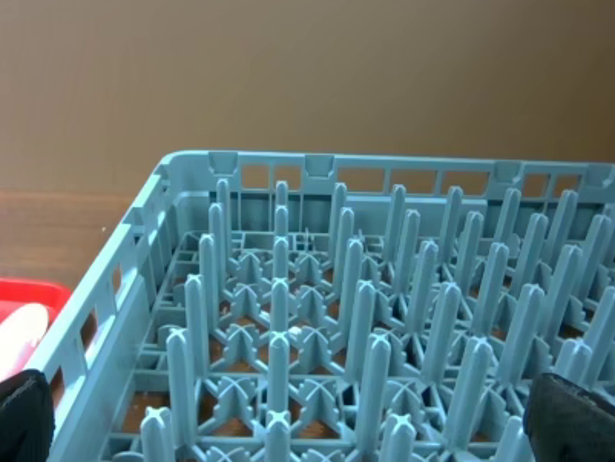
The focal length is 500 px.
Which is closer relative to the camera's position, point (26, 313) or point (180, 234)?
point (26, 313)

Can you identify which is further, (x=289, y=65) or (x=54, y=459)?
(x=289, y=65)

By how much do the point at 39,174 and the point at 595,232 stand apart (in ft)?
2.043

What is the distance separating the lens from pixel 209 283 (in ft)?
1.195

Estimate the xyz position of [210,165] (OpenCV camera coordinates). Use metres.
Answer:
(-0.095, -0.065, 0.485)

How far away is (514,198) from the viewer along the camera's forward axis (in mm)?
489

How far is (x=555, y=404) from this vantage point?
0.088m

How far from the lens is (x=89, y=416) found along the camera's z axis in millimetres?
257

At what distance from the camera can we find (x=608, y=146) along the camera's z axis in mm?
608

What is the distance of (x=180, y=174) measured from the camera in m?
0.471

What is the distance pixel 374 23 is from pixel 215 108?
0.203 meters

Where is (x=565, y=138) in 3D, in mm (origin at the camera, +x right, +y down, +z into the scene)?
(309, -111, 603)

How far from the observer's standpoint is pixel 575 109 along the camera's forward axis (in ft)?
1.926

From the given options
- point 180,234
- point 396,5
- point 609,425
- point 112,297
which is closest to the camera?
point 609,425

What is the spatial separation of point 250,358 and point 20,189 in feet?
1.462

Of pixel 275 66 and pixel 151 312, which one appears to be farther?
pixel 275 66

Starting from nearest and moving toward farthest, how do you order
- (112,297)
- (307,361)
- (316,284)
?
(112,297)
(307,361)
(316,284)

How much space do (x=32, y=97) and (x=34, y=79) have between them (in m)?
0.022

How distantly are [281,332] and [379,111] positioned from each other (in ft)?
1.041

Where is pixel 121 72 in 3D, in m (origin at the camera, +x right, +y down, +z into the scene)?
(-0.213, -0.181, 0.555)

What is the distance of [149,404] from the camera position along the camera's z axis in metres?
0.325

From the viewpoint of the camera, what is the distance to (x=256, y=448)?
0.283 m

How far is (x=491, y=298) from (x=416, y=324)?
6.4 cm
